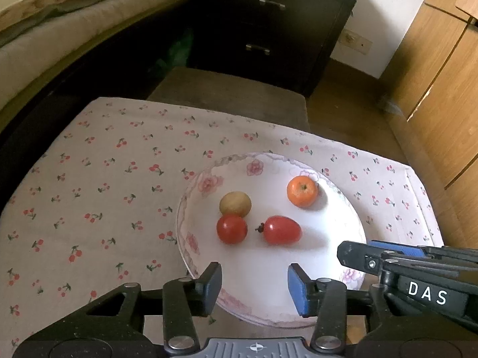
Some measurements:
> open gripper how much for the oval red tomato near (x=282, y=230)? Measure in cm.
3.1 centimetres.
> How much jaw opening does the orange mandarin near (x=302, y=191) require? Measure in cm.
3.4 centimetres.
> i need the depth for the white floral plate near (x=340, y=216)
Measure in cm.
26.5 centimetres.
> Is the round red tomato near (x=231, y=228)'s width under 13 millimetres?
No.
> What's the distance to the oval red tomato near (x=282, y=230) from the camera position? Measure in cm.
22.8 centimetres.
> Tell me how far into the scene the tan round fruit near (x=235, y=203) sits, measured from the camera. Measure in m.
0.233 metres.
